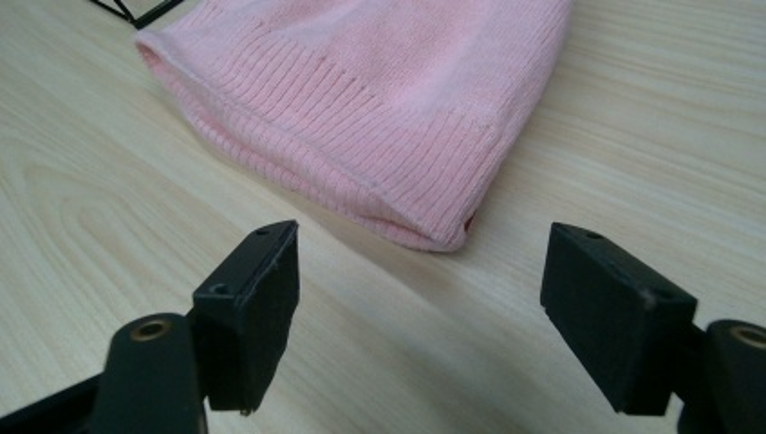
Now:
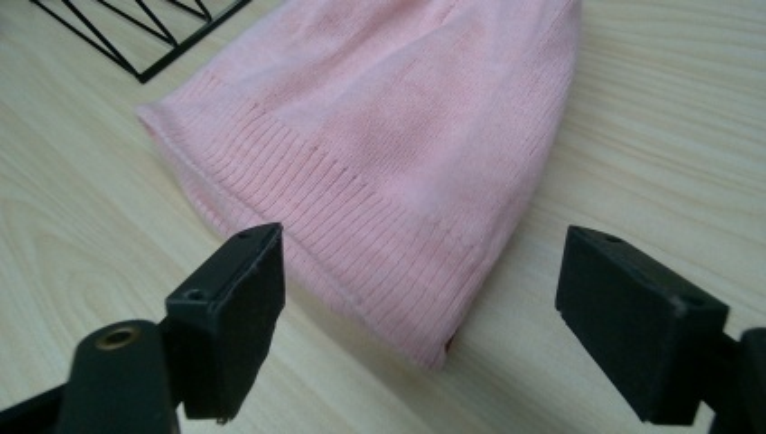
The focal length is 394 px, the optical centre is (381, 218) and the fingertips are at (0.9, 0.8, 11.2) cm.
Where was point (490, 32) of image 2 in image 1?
out of view
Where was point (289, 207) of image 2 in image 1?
[297, 116]
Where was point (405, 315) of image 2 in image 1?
[423, 194]
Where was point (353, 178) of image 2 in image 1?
[362, 88]
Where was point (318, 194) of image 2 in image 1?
[327, 103]
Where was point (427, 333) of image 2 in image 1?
[446, 208]
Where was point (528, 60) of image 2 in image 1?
out of view
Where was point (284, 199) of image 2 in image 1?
[291, 110]
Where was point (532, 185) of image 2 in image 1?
[544, 73]
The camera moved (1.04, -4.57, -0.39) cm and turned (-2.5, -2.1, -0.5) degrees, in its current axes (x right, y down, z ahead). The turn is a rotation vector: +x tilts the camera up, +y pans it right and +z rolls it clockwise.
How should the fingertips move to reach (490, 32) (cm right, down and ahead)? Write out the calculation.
Match in image 1: out of view, so can't triangulate
Estimated depth ≈ 18.1 cm
Right of the camera = (x − centre x) × depth ÷ focal length = (490 − 381) × 18.1 ÷ 394 = 5.0 cm
Down from the camera = (y − centre y) × depth ÷ focal length = (32 − 218) × 18.1 ÷ 394 = -8.5 cm
From the fingertips = (right, down, depth) − fingertips = (5.0, -8.5, 18.1) − (0.9, 0.8, 11.2) = (4.1, -9.3, 6.9) cm
Between the fingers? no
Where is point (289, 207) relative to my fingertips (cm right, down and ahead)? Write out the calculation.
Match in image 1: (297, 116)
Lens distortion: small
Corrected for the turn = (297, 116) rotated by (2.5, 2.1, 0.5) degrees = (312, 98)
Shift in y = 98 − 207 = -109 px
Pixels from centre = 98 − 218 = -120 px
Depth = (focal length × move down − pixels from centre × move ahead) ÷ shift = (394 × (-4.57) − (-120) × (-0.39)) ÷ (-109) = (-1800.58 − 46.8) ÷ (-109) = -1847.38 ÷ (-109) = 16.9 cm
Right of the camera = (x − centre x) × depth ÷ focal length = (289 − 381) × 16.9 ÷ 394 = -3.9 cm
Down from the camera = (y − centre y) × depth ÷ focal length = (207 − 218) × 16.9 ÷ 394 = -0.5 cm
From the fingertips = (right, down, depth) − fingertips = (-3.9, -0.5, 16.9) − (0.9, 0.8, 11.2) = (-4.8, -1.3, 5.7) cm
Between the fingers? no
